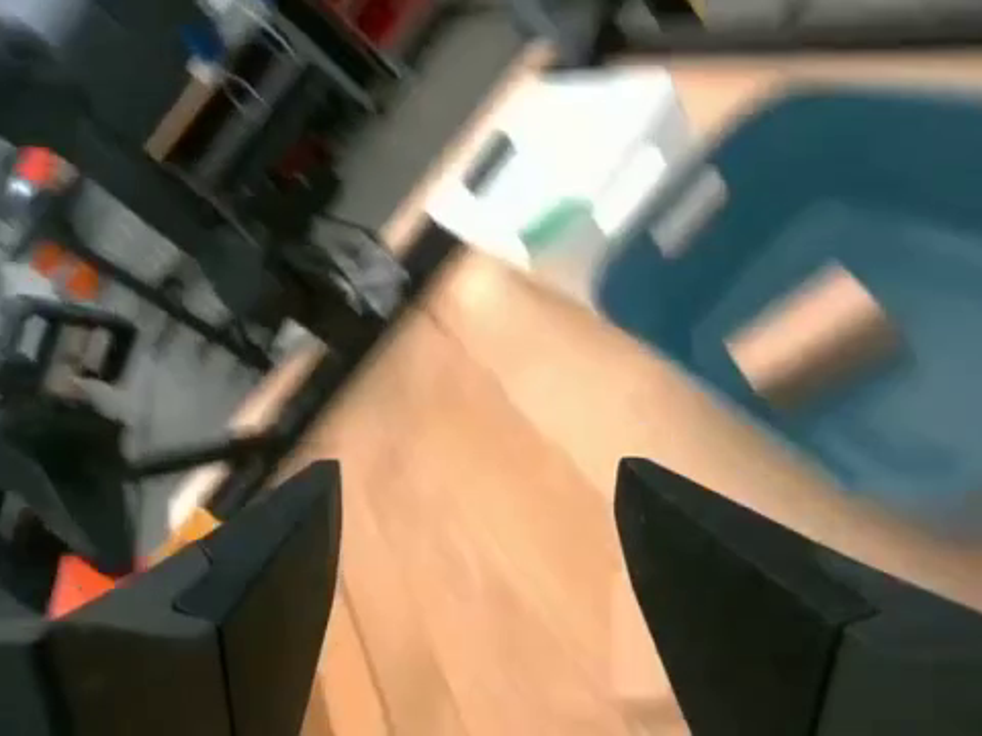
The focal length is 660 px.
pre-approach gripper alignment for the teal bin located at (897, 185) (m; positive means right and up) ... +0.215, +0.029
